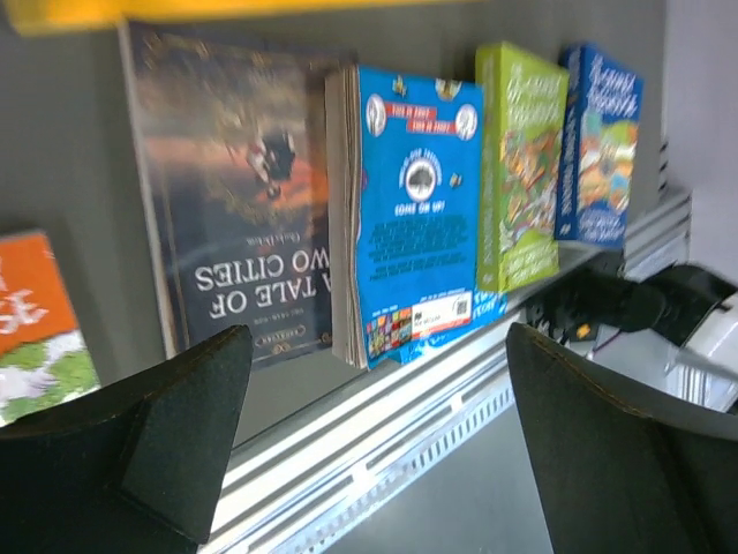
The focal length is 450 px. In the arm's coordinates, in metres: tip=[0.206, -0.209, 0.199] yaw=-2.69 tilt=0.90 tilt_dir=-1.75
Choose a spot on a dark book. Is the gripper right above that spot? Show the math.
Dark book: at (228, 110)
Where the gripper would land: (225, 269)
Offset right in the picture ≈ 0.008 m
Offset up in the picture ≈ 0.094 m
Picture right, in the arm's axes = (cos(yaw), sin(yaw)) = (cos(-2.69), sin(-2.69)) = (-0.900, -0.436)
Picture up, in the arm's axes = (-sin(yaw), cos(yaw)) = (0.436, -0.900)
Move = offset right × picture right + offset up × picture up = 0.008 × (-0.900, -0.436) + 0.094 × (0.436, -0.900) = (0.034, -0.088) m
Goal = tip + move = (0.206, -0.209) + (0.034, -0.088) = (0.240, -0.297) m
Distance to move = √(0.034² + (-0.088)²) = 0.094 m
Lined up (within 0.02 m)? 0.094 ≥ 0.02, so no
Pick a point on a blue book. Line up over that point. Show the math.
Blue book: at (408, 196)
Where the gripper would land: (225, 269)
Offset right in the picture ≈ 0.127 m
Offset up in the picture ≈ 0.043 m
Picture right, in the arm's axes = (cos(yaw), sin(yaw)) = (cos(-2.69), sin(-2.69)) = (-0.900, -0.436)
Picture up, in the arm's axes = (-sin(yaw), cos(yaw)) = (0.436, -0.900)
Move = offset right × picture right + offset up × picture up = 0.127 × (-0.900, -0.436) + 0.043 × (0.436, -0.900) = (-0.096, -0.094) m
Goal = tip + move = (0.206, -0.209) + (-0.096, -0.094) = (0.110, -0.303) m
Distance to move = √((-0.096)² + (-0.094)²) = 0.134 m
Lined up before moving (within 0.02 m)? 0.134 ≥ 0.02, so no
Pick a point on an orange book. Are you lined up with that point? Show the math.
Orange book: at (47, 369)
Where the gripper would land: (225, 269)
Offset right in the picture ≈ -0.097 m
Offset up in the picture ≈ -0.043 m
Picture right, in the arm's axes = (cos(yaw), sin(yaw)) = (cos(-2.69), sin(-2.69)) = (-0.900, -0.436)
Picture up, in the arm's axes = (-sin(yaw), cos(yaw)) = (0.436, -0.900)
Move = offset right × picture right + offset up × picture up = -0.097 × (-0.900, -0.436) + (-0.043) × (0.436, -0.900) = (0.069, 0.081) m
Goal = tip + move = (0.206, -0.209) + (0.069, 0.081) = (0.275, -0.128) m
Distance to move = √(0.069² + 0.081²) = 0.106 m
Lined up (within 0.02 m)? 0.106 ≥ 0.02, so no
